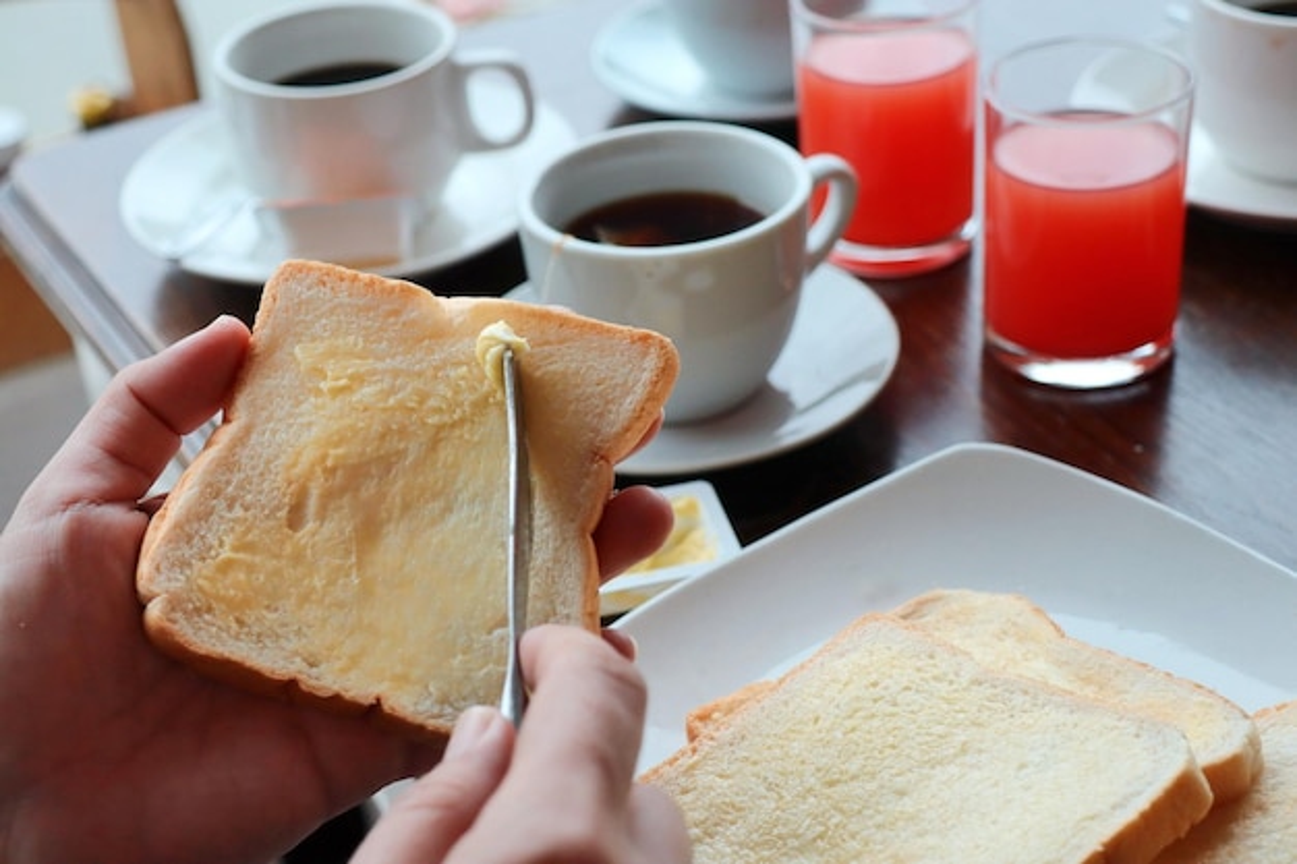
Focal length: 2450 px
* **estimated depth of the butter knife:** 55.2 cm
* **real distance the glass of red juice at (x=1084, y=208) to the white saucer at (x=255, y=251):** 27.7 cm
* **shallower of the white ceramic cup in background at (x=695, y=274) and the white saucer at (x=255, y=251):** The white ceramic cup in background
